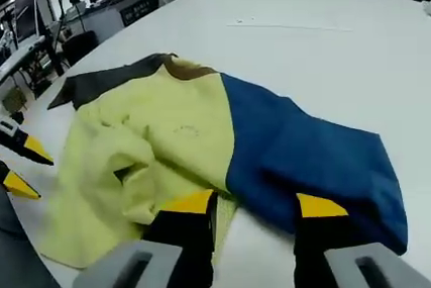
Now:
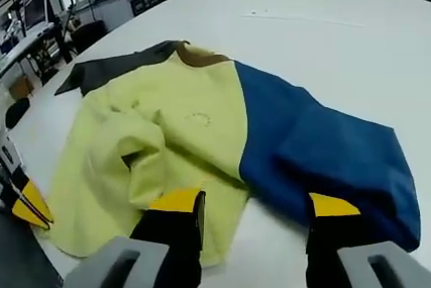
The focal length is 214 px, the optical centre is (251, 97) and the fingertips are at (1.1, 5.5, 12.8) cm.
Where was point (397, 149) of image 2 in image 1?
[382, 154]
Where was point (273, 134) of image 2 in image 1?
[258, 145]
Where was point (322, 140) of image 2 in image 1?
[306, 149]
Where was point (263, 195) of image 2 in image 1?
[251, 205]
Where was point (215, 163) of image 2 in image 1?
[203, 175]
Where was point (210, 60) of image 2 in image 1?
[197, 72]
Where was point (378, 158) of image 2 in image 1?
[362, 164]
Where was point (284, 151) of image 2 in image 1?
[269, 161]
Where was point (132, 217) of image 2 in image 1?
[128, 229]
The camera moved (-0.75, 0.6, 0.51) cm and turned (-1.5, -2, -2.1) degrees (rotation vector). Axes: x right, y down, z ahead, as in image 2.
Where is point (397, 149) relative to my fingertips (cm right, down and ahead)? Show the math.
In image 1: (382, 154)
Lens distortion: too large to triangulate
Depth ~ 15.8 cm
Right of the camera ~ 13.3 cm
Down from the camera ~ 4.7 cm
Offset = (right, down, depth) - fingertips = (13.3, 4.7, 15.8) - (1.1, 5.5, 12.8) = (12.2, -0.8, 3.0) cm
Between the fingers? no
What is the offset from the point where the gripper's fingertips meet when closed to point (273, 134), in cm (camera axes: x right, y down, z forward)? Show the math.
In image 1: (258, 145)
Lens distortion: small
Without the rotation = (258, 145) rotated by (1.5, 2, 2.1) degrees = (264, 140)
Shift in x = 264 - 273 = -9 px, too small to triangulate
Depth ~ 19.5 cm
Right of the camera = (x - centre x) * depth / focal length = (273 - 251) * 19.5 / 214 = 2.0 cm
Down from the camera = (y - centre y) * depth / focal length = (134 - 97) * 19.5 / 214 = 3.4 cm
Offset = (right, down, depth) - fingertips = (2.0, 3.4, 19.5) - (1.1, 5.5, 12.8) = (0.9, -2.1, 6.7) cm
Between the fingers? no
